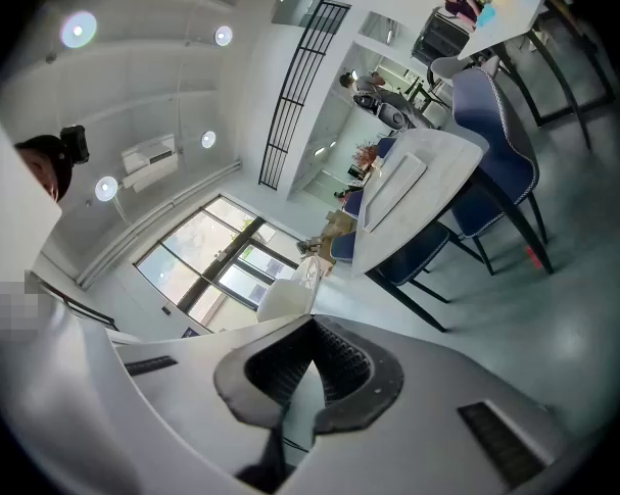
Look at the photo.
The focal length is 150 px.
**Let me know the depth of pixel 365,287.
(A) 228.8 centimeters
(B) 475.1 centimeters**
(A) 228.8 centimeters

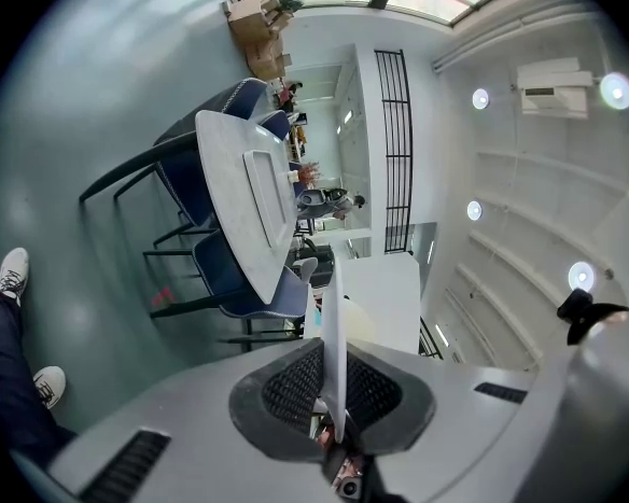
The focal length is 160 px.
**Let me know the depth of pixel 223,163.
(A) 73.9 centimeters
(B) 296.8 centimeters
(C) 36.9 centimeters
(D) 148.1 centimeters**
(C) 36.9 centimeters

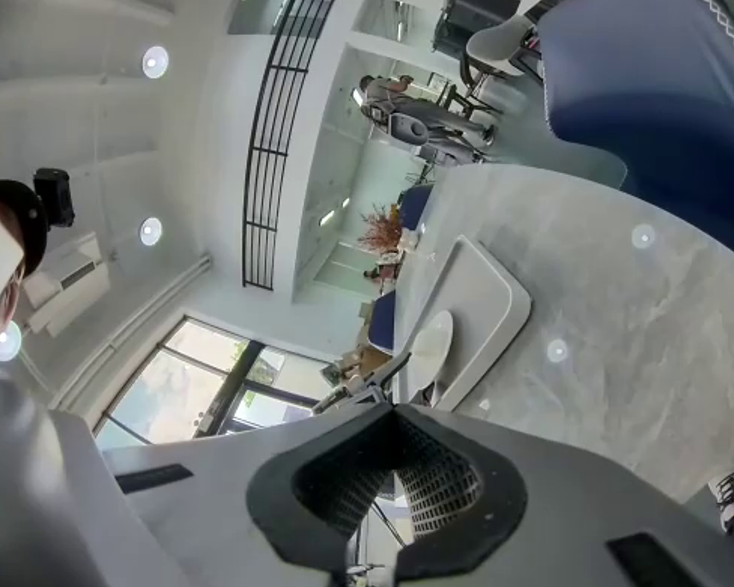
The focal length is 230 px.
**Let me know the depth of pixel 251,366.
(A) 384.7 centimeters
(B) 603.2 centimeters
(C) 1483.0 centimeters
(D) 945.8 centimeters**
(A) 384.7 centimeters

